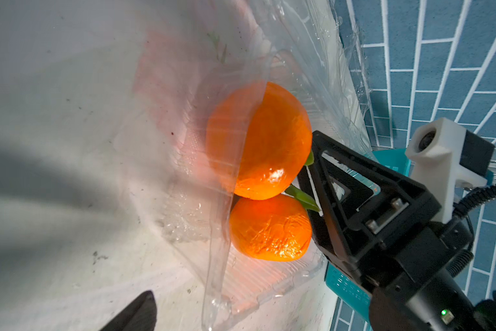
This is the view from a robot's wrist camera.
1. What's the approach-axis offset to the orange seen at (269, 225) from the fingertips?
A. 6.8 cm B. 4.4 cm
B
2. Is the orange seen at (269, 225) left or right of the gripper, and by how much?
Right: 0.3 cm
